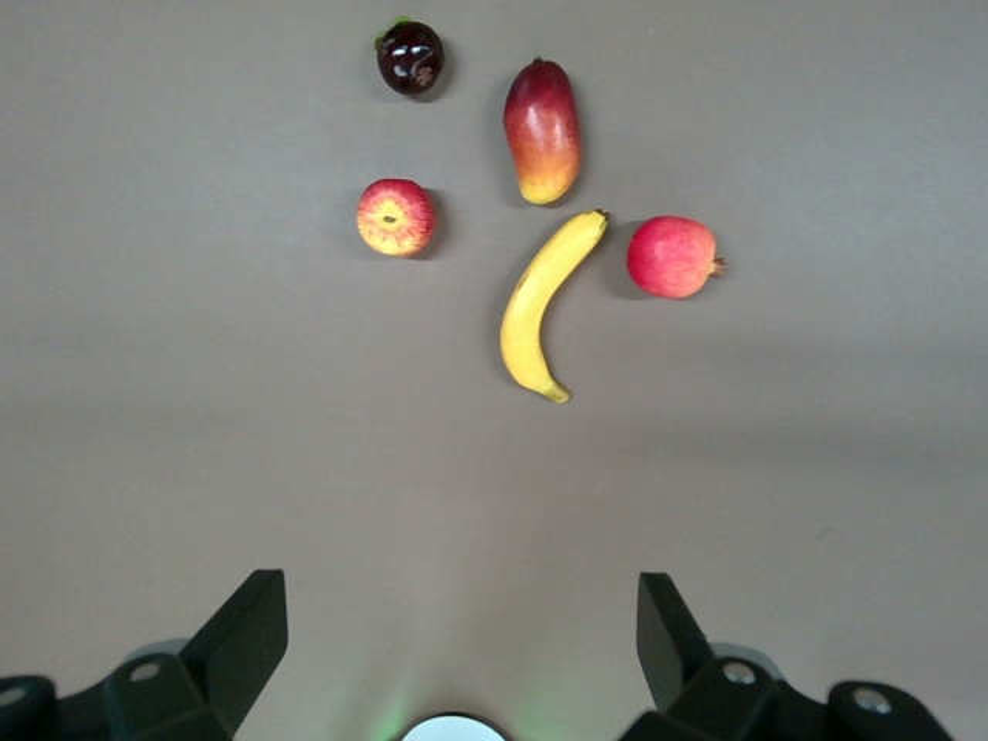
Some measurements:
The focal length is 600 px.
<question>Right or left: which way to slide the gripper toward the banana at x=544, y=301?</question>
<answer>From what I can see, right.</answer>
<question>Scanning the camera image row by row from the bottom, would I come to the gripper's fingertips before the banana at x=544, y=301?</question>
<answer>Yes.</answer>
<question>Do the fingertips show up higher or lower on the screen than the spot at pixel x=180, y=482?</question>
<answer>The fingertips are lower in the photo.</answer>
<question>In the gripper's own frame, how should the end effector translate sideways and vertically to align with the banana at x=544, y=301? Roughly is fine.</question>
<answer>Move the gripper 2 in to the right and 4 in up.</answer>
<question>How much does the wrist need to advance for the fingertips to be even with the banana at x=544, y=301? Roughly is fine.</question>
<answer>16 in from the fingertips.</answer>
